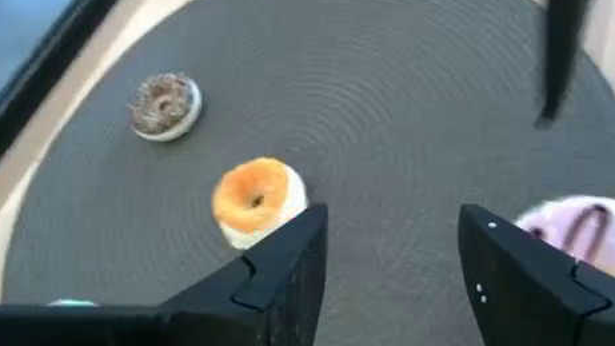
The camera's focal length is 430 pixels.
Find the distance between the small orange donut located at column 256, row 197 and the camera. Report lengths in cm. Digits only.
23.6
Please determine how far apart pixel column 522, row 177 and the small orange donut located at column 256, row 197 are. Report lengths in cm. Digits only.
13.9
Determine the additional camera distance of pixel column 370, row 124 over pixel column 399, row 289. Report lengths in cm. Digits only.
4.5
Estimate the distance from the camera to pixel column 522, row 177. Report lengths in cm. Digits only.
20.9
what is distance of pixel column 404, row 345 to the camera
Report lengths in cm. Digits only.
19.6
Please determine how far apart pixel column 323, row 243 and pixel column 384, row 70 are. Report lengths in cm. Digits only.
19.3
depth from camera for pixel column 500, row 231
Report lengths in cm. Digits only.
8.5
Need depth of pixel column 384, row 70 from the camera. Report lengths in cm. Digits only.
26.6
